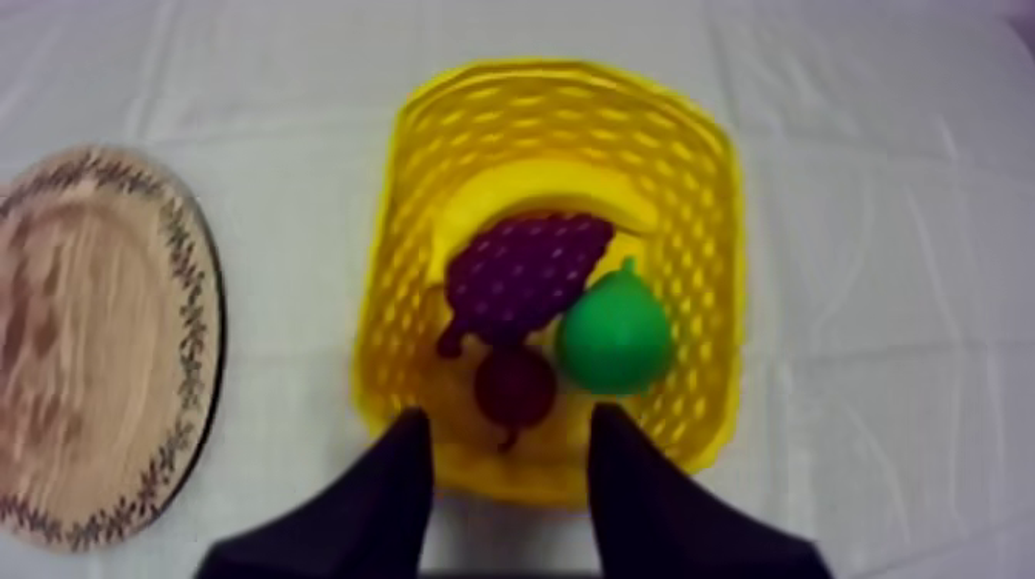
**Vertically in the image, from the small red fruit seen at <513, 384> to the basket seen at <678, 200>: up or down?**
up

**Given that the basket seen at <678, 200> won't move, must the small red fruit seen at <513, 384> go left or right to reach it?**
right

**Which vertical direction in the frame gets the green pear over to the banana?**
up

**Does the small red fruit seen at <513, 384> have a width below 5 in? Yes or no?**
Yes.

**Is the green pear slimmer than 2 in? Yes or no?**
No.

